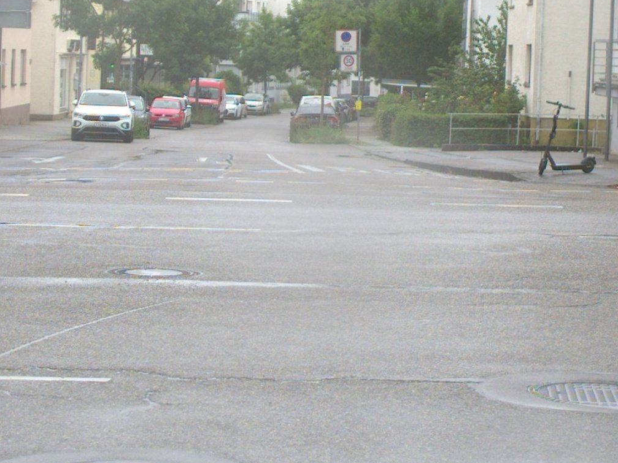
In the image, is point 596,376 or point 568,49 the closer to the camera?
point 596,376

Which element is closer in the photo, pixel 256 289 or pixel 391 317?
pixel 391 317

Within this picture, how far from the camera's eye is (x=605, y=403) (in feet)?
37.4

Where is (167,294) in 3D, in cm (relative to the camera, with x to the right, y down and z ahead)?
(-105, 46, 1559)

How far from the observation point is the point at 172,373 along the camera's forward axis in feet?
39.4

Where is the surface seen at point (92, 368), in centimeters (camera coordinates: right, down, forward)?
(-125, 79, 1217)

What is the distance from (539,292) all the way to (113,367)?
203 inches

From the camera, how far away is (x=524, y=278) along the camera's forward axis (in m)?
17.0

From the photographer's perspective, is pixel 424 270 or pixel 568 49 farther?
pixel 568 49

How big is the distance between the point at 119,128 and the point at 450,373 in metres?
49.9

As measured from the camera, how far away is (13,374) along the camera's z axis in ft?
39.0

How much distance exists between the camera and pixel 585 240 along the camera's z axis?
20.3 m

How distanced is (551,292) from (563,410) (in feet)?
16.9

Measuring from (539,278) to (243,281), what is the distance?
2.52m

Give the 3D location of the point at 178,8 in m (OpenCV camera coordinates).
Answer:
(-4.54, -7.73, 73.07)

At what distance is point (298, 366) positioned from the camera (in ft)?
40.7

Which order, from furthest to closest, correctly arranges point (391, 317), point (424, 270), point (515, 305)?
point (424, 270) → point (515, 305) → point (391, 317)

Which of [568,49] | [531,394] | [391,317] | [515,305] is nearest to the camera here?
[531,394]

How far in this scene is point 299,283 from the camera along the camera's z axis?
16776 mm

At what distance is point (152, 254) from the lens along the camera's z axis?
18100mm

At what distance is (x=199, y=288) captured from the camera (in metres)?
16.0

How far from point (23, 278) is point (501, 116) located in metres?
55.2

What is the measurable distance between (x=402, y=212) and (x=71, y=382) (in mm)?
11056
